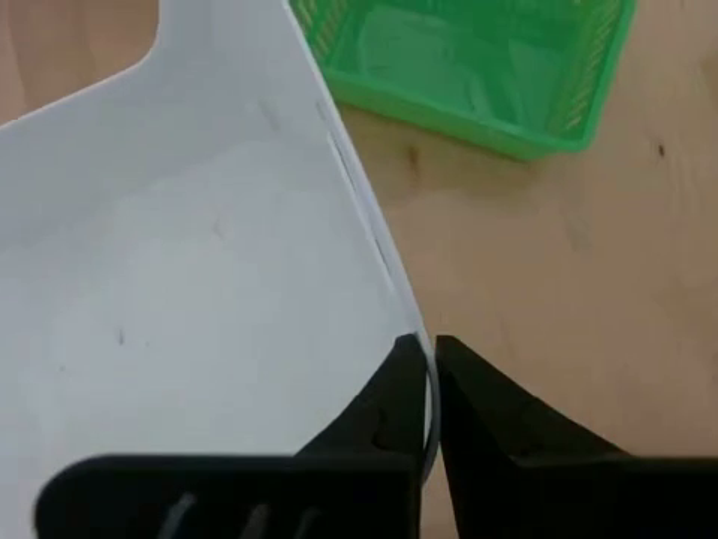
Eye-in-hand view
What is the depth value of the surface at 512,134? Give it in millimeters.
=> The camera is 208 mm from the surface at 512,134.
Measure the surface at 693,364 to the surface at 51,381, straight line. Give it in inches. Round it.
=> They're about 12 in apart.
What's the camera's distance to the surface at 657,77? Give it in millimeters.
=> Approximately 244 mm.
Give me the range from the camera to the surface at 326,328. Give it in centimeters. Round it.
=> The depth is 18 cm.
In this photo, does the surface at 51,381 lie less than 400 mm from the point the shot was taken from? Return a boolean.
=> true
